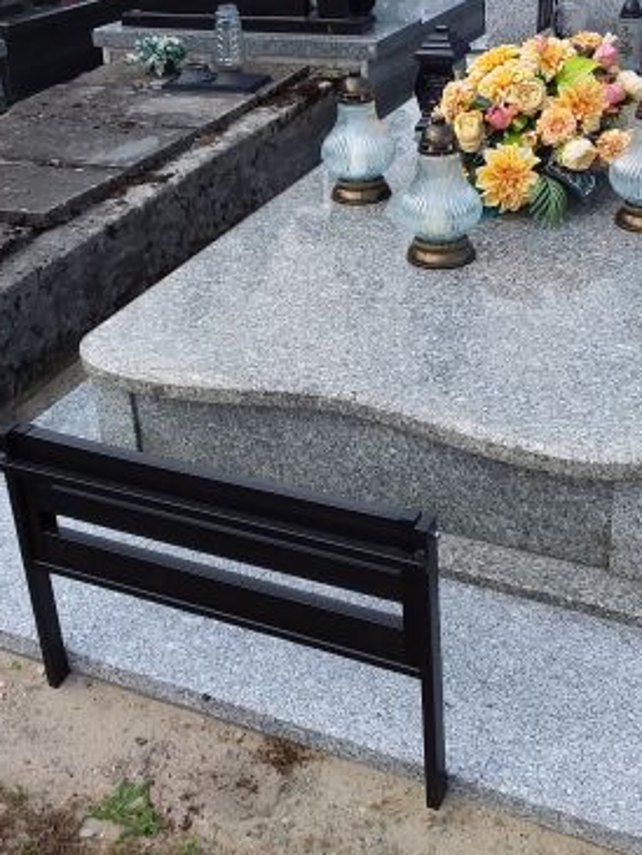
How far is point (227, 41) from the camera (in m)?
4.421
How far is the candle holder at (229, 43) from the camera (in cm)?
446.2
